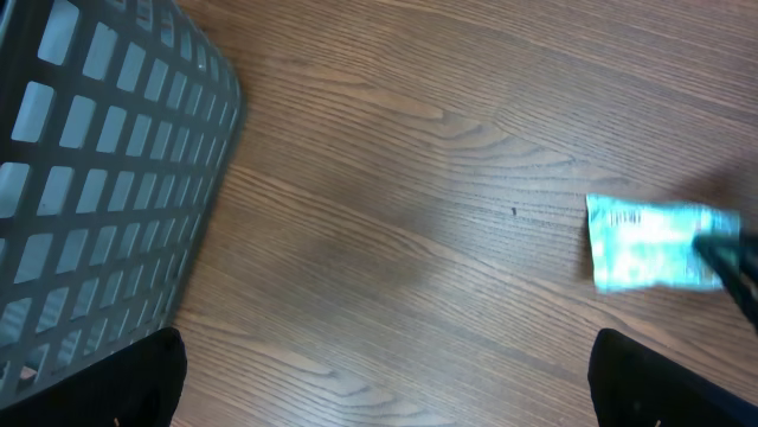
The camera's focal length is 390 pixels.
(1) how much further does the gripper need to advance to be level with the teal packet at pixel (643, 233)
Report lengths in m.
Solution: Around 0.226 meters
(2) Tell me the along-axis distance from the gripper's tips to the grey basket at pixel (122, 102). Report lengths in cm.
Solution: Around 15.3 centimeters
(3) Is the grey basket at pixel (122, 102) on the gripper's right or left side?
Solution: Left
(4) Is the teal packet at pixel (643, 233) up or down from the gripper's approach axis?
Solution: Down
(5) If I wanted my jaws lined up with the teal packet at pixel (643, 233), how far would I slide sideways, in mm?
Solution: Right: 233 millimeters
